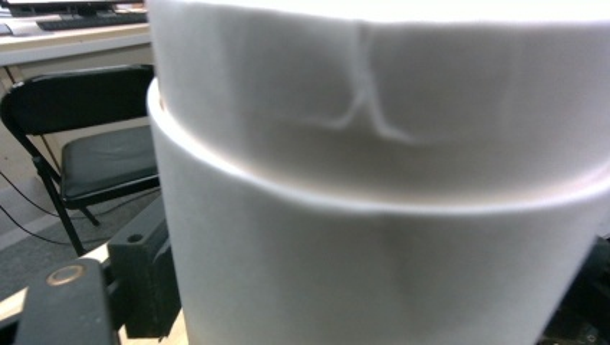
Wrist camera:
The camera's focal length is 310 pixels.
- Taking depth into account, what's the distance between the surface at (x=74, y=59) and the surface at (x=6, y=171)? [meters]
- 0.501 m
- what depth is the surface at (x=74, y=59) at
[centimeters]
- 121.2 cm
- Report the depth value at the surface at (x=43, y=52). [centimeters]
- 112.1 cm
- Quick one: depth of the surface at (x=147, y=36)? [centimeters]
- 140.2 cm
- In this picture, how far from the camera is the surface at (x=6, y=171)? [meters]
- 1.188 m
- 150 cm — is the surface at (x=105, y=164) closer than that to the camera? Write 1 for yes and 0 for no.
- 1
